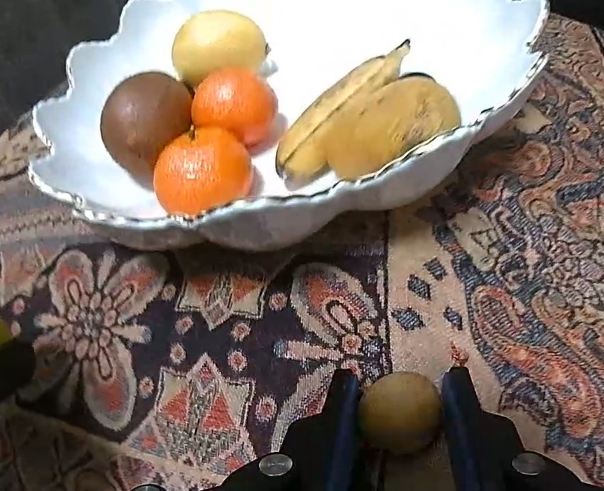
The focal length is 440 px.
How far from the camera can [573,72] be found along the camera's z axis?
23.3cm

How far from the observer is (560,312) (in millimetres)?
148

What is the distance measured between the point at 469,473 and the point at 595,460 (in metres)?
0.084

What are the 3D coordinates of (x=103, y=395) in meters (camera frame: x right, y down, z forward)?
(-0.094, 0.065, 0.178)

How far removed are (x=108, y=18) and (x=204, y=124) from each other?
14.32 inches

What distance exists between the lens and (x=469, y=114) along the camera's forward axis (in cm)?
18.3

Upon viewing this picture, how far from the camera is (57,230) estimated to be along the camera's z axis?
0.816 ft

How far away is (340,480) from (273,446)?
77 millimetres

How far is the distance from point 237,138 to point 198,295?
78mm

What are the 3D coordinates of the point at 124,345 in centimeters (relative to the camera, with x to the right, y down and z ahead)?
(-8.5, 4.5, 19.1)

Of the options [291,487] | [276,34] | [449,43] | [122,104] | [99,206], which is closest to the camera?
[291,487]

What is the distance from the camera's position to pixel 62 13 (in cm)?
39.2

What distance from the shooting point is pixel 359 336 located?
0.545 ft

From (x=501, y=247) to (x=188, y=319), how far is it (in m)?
0.141

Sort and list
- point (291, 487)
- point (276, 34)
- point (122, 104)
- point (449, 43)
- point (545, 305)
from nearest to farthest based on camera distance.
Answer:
point (291, 487) → point (545, 305) → point (122, 104) → point (449, 43) → point (276, 34)

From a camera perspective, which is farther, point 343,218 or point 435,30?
point 435,30

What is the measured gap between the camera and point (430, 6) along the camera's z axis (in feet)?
0.795

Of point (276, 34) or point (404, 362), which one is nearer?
point (404, 362)

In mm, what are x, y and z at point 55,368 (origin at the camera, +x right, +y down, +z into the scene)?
(-129, 58, 191)

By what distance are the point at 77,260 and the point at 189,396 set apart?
0.115 meters

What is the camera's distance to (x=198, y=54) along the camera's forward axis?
0.800 feet

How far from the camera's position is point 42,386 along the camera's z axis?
0.187m

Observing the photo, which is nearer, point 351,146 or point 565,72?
point 351,146
